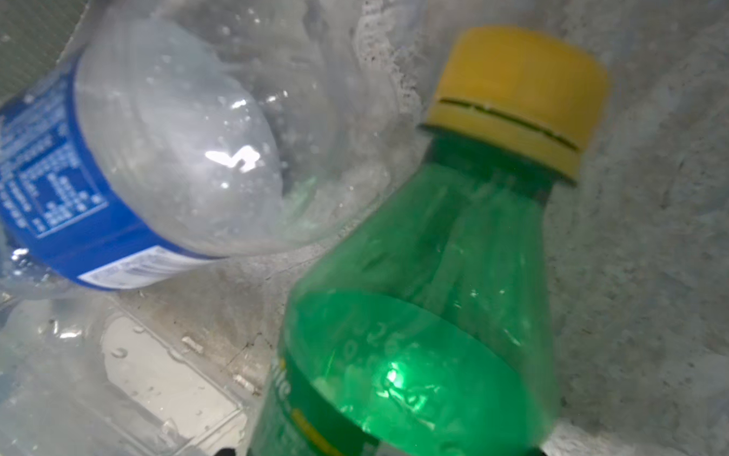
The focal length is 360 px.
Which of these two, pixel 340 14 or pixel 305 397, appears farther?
pixel 340 14

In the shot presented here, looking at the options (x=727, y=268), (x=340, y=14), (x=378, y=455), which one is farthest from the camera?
(x=340, y=14)

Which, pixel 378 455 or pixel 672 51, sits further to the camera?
pixel 672 51

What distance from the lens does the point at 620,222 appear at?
3.69 inches

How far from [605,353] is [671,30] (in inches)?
3.02

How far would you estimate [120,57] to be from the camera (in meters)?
0.074

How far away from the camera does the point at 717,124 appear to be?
8.6 centimetres

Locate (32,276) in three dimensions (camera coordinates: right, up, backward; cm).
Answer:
(-9.1, -1.3, -10.2)

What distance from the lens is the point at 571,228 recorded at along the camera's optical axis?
0.098 metres

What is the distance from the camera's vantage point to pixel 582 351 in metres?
0.099

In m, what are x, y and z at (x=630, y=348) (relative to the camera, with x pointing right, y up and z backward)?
(0.072, -0.031, -0.095)

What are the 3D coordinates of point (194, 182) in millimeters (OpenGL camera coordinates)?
(-35, 9, -77)

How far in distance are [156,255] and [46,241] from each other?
2.7 centimetres

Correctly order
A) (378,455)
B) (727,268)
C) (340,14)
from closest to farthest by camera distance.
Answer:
1. (378,455)
2. (727,268)
3. (340,14)

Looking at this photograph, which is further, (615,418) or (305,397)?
(615,418)

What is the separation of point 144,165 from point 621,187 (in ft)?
0.362

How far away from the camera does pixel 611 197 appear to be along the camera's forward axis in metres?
0.094

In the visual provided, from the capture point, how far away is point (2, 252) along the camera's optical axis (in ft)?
0.326

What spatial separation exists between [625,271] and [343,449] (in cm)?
8.4

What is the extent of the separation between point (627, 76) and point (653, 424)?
0.284 ft

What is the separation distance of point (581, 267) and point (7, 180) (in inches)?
5.53

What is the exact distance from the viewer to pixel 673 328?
91mm

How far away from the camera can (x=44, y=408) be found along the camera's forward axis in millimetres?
100
